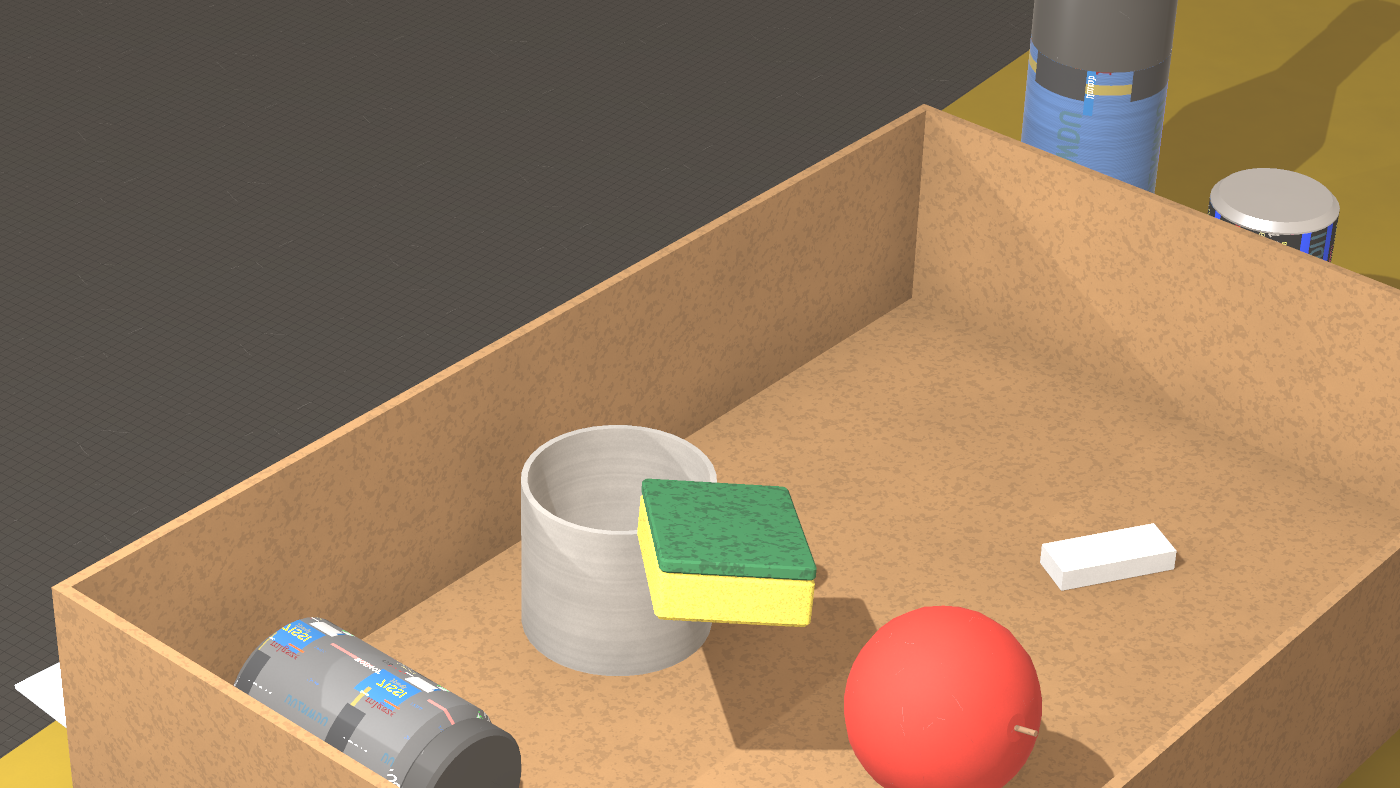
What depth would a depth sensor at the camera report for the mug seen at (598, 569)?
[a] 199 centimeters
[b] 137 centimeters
b
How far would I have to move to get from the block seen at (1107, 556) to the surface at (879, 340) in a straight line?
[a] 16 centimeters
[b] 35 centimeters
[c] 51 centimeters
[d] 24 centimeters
d
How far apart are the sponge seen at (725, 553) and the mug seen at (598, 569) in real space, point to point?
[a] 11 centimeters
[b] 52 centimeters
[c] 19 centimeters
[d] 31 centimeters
a
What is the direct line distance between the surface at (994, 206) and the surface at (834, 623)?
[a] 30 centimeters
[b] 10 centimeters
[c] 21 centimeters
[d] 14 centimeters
a
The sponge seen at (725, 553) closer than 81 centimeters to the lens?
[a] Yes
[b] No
b
